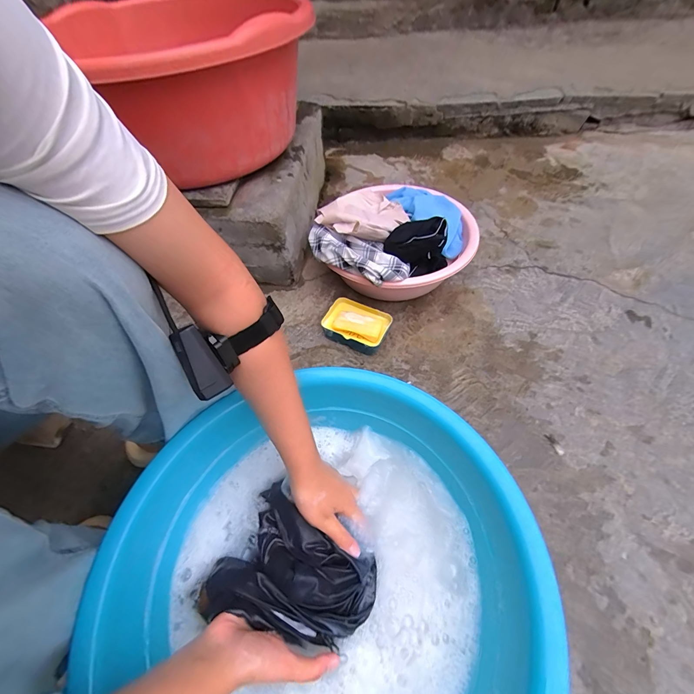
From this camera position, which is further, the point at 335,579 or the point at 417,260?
the point at 417,260

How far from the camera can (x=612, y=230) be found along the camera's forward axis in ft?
2.792

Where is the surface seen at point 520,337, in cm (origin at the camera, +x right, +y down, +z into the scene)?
(35.8, -2.0, 67.0)

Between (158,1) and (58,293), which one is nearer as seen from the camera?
(58,293)

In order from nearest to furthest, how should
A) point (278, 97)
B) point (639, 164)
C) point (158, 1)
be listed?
point (278, 97) → point (158, 1) → point (639, 164)

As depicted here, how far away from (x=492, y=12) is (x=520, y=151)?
2.117 ft

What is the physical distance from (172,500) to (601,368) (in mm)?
749

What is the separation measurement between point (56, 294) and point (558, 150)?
4.554ft

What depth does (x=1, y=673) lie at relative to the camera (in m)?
0.224

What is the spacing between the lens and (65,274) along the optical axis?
0.207 metres

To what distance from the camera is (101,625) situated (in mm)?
321

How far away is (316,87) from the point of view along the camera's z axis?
123.2 centimetres

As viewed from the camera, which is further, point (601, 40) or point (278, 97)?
point (601, 40)

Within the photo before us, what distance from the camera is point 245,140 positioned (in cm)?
62.1

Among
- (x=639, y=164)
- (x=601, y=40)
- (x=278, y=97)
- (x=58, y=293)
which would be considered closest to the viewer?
(x=58, y=293)

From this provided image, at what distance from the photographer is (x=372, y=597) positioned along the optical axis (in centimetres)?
37.6

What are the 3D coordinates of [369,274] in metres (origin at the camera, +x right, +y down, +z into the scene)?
(0.043, -0.137, 0.615)

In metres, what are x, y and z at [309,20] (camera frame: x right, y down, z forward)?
(-0.070, -0.604, 0.602)

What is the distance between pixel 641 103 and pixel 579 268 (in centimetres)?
75.7

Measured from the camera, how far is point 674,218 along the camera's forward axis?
33.22 inches

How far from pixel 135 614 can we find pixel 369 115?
141.3 centimetres

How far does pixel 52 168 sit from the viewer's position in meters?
0.194

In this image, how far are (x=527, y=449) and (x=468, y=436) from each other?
220mm
